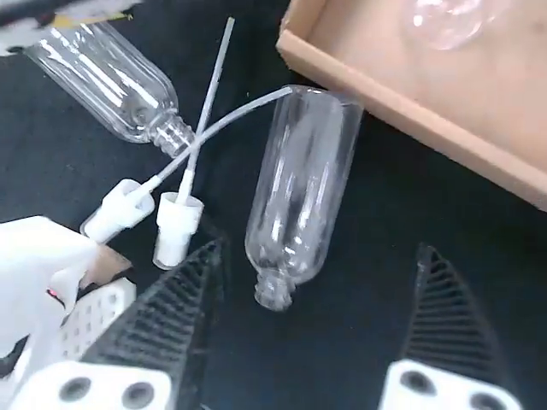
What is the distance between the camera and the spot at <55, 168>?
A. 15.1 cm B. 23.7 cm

B. 23.7 cm

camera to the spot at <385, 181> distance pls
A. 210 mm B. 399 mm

A. 210 mm

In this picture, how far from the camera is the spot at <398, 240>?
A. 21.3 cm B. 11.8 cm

A. 21.3 cm

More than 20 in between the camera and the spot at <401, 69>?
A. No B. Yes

A. No

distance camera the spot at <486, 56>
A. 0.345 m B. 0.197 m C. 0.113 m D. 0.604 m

B. 0.197 m

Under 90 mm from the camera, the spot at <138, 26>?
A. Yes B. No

B. No

